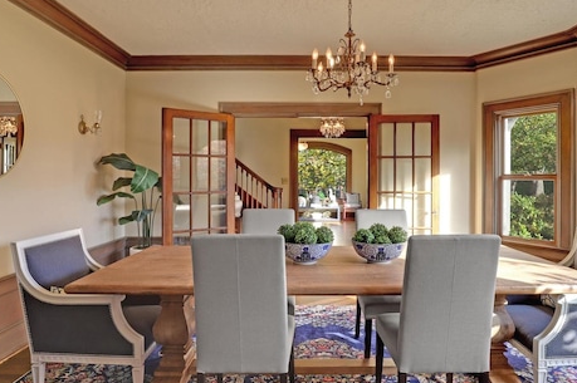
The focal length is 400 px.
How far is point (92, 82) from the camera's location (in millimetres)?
3946

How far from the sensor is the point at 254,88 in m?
4.56

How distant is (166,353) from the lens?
2.49m

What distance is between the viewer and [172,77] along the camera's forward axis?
4585 millimetres

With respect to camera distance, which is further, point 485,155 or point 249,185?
point 249,185

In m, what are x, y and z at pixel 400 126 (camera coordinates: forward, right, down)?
(4.51, 1.30, -0.76)

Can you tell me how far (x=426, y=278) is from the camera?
1.78 m

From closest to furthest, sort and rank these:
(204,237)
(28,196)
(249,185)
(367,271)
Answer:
(204,237) < (367,271) < (28,196) < (249,185)

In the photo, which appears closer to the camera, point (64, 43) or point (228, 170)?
point (64, 43)

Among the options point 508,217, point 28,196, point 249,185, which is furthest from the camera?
point 249,185

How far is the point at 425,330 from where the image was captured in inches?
72.6

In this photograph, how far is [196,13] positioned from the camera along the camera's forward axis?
3.31 m

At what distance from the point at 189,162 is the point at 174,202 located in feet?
1.53

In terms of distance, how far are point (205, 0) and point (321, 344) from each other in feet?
9.23

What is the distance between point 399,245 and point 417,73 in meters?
2.84

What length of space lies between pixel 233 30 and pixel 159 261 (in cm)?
230

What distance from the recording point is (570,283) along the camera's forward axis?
2.02 meters

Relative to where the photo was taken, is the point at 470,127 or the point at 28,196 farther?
the point at 470,127

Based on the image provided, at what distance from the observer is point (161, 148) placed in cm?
439

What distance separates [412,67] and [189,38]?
248cm

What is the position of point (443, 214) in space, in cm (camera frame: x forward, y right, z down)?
(456, 181, 26)

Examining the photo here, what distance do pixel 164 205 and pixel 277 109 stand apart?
64.8 inches

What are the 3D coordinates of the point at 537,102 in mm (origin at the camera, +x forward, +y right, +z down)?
(3959, 2575, -924)
